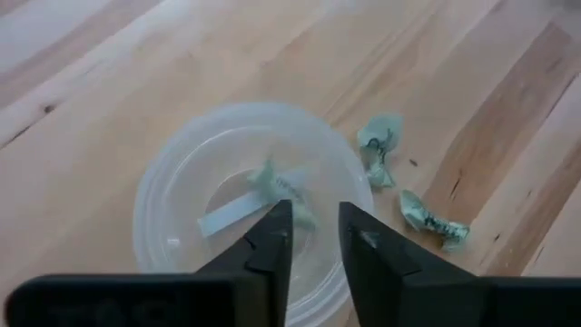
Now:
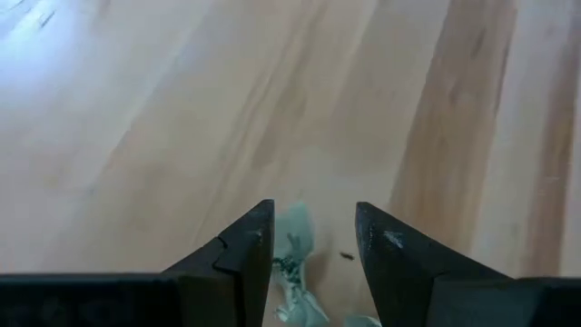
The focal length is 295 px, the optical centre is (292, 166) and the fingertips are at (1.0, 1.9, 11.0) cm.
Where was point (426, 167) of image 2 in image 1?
[484, 131]
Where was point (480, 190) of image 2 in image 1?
[516, 159]
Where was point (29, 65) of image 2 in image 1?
out of view
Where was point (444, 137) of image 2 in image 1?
[503, 118]
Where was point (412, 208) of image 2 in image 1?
[465, 151]
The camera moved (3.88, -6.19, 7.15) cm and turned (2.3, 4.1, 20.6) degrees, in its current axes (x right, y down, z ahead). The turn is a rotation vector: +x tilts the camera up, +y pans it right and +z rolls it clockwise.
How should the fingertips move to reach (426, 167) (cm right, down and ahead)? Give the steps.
In image 1: (484, 131)
Lens distortion: small
Without the rotation = (484, 131) rotated by (-2.3, -4.1, -20.6) degrees = (433, 85)
Parallax in y = 85 - 167 = -82 px
Pixels from centre = 85 - 166 = -81 px
Depth = (focal length * move down - pixels from centre * move ahead) / parallax = (295 * (-6.19) - (-81) * 7.15) / (-82) = (-1826.05 - (-579.15)) / (-82) = -1246.9 / (-82) = 15.2 cm
Right of the camera = (x - centre x) * depth / focal length = (426 - 292) * 15.2 / 295 = 6.9 cm
Down from the camera = (y - centre y) * depth / focal length = (167 - 166) * 15.2 / 295 = 0.1 cm
Offset = (right, down, depth) - fingertips = (6.9, 0.1, 15.2) - (1.0, 1.9, 11.0) = (5.9, -1.8, 4.2) cm
Between the fingers? no
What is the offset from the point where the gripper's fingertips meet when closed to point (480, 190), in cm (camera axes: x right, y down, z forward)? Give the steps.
In image 1: (516, 159)
Lens distortion: small
Without the rotation = (516, 159) rotated by (-2.3, -4.1, -20.6) degrees = (470, 100)
Parallax in y = 100 - 190 = -90 px
Pixels from centre = 100 - 166 = -66 px
Depth = (focal length * move down - pixels from centre * move ahead) / parallax = (295 * (-6.19) - (-66) * 7.15) / (-90) = (-1826.05 - (-471.9)) / (-90) = -1354.15 / (-90) = 15.0 cm
Right of the camera = (x - centre x) * depth / focal length = (480 - 292) * 15.0 / 295 = 9.6 cm
Down from the camera = (y - centre y) * depth / focal length = (190 - 166) * 15.0 / 295 = 1.2 cm
Offset = (right, down, depth) - fingertips = (9.6, 1.2, 15.0) - (1.0, 1.9, 11.0) = (8.6, -0.7, 4.0) cm
Between the fingers? no
